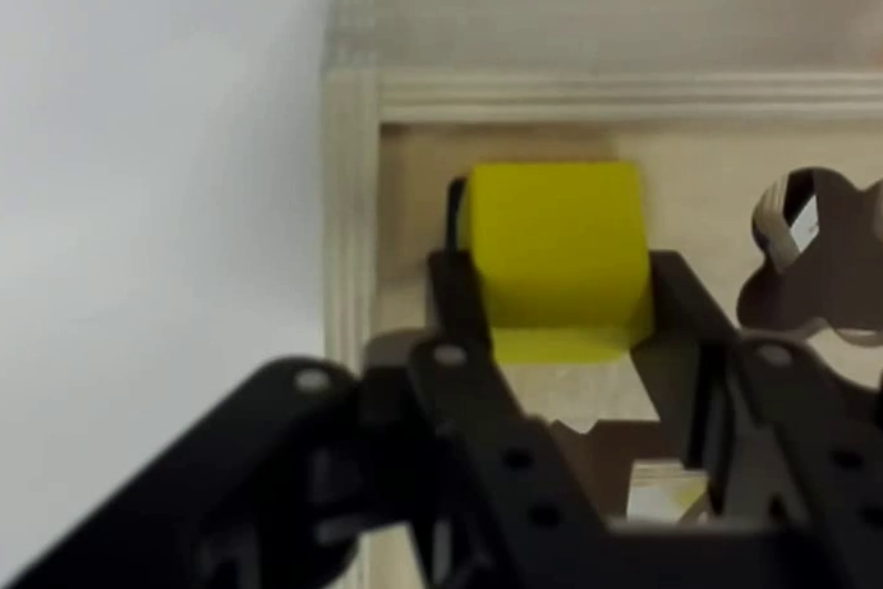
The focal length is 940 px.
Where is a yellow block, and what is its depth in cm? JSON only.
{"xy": [557, 237], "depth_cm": 16.0}
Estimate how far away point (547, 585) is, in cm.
7.8
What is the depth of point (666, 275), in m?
0.15
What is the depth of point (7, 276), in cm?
32.3
